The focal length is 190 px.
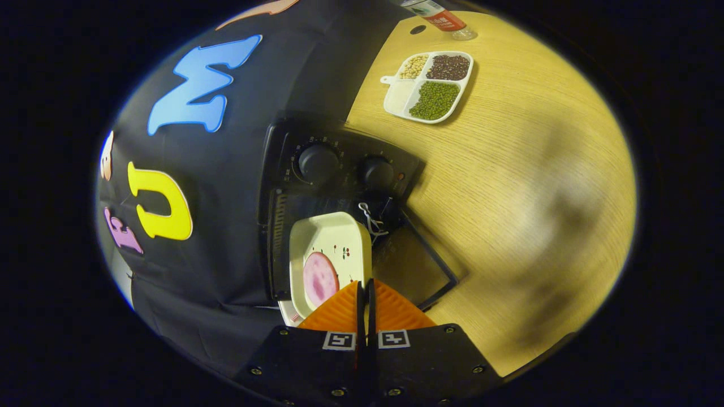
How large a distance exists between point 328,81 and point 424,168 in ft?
1.136

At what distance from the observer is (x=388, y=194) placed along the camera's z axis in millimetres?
224

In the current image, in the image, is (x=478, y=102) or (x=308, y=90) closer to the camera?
(x=478, y=102)

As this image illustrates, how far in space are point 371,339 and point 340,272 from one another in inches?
4.18

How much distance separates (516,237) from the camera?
0.396 ft

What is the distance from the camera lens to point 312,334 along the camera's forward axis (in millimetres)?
61

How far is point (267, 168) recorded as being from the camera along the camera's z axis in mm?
139

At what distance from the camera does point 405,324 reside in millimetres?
78

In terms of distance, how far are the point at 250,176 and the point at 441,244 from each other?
1.526 ft

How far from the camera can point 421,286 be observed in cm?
16.5

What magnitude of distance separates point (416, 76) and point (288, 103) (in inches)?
11.43

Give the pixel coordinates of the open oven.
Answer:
(340,170)

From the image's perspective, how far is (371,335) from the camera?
6.9 centimetres

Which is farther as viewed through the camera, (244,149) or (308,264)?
(244,149)

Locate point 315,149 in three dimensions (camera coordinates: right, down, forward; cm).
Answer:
(-4.1, -5.5, 14.0)

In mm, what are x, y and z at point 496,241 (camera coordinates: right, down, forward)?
(129, 37, 139)

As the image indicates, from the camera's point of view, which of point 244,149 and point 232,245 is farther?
point 232,245

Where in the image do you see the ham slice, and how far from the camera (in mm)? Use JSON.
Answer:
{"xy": [320, 278], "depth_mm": 185}

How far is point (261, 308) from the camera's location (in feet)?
2.363
